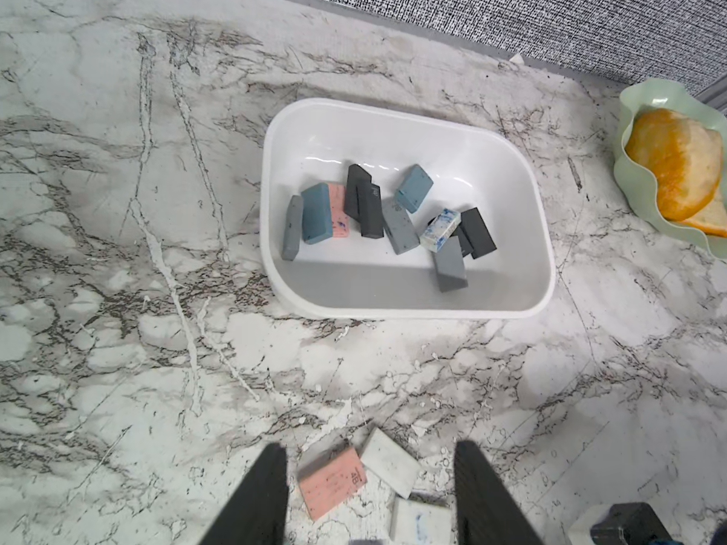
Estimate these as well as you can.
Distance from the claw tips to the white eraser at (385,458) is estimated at 22 cm.
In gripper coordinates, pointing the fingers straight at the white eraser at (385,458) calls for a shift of 2 cm right and 18 cm down.
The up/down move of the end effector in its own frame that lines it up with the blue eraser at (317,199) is 4 cm down.
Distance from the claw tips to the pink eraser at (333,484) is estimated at 21 cm.
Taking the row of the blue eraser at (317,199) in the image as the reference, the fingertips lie below it.
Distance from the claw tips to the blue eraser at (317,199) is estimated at 25 cm.
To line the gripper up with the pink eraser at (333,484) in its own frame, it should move 2 cm left and 18 cm down.
